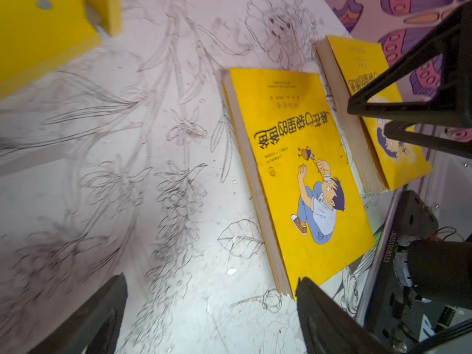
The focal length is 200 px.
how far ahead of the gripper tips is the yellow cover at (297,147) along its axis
14.5 centimeters
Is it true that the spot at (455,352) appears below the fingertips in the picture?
yes
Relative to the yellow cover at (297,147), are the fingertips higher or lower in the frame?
lower
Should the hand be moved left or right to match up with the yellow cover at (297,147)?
right
